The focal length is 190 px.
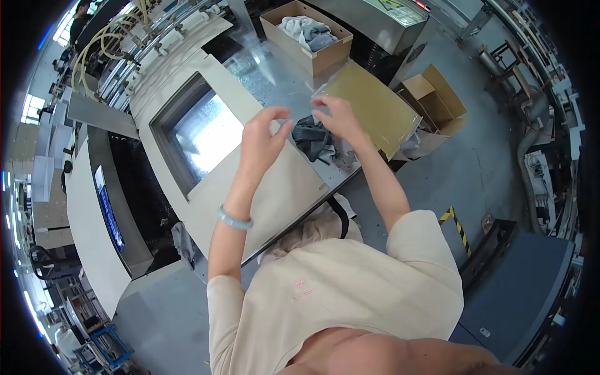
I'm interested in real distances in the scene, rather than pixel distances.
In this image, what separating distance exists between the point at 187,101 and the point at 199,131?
153mm

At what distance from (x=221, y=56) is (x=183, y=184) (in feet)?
1.582

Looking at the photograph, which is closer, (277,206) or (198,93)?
(277,206)

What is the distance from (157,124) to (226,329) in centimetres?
65.3

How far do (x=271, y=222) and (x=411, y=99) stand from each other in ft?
2.730

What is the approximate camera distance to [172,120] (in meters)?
0.568

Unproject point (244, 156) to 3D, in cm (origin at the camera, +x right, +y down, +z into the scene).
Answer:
(-8.6, -5.5, 29.7)

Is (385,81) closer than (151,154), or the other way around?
(151,154)

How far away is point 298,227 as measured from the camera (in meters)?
0.531

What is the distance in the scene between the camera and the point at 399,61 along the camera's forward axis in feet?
1.510

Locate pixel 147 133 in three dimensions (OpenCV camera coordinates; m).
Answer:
(-0.479, -0.182, 0.452)

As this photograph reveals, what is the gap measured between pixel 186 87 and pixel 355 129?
536mm

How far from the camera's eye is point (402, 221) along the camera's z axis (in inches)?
12.74

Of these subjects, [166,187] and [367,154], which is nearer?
[367,154]

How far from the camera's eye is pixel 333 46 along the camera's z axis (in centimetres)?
41.3

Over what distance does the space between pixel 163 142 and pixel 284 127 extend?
0.452m

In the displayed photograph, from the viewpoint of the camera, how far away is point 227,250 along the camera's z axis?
31.1 cm

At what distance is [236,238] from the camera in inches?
12.68

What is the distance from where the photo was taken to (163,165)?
17.52 inches

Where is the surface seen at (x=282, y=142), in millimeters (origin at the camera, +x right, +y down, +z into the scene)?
(-26, -79, 312)

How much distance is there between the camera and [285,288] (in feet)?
0.867

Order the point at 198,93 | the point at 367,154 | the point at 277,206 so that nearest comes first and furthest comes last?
the point at 367,154
the point at 277,206
the point at 198,93

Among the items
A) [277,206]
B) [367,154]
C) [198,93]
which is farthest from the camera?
[198,93]
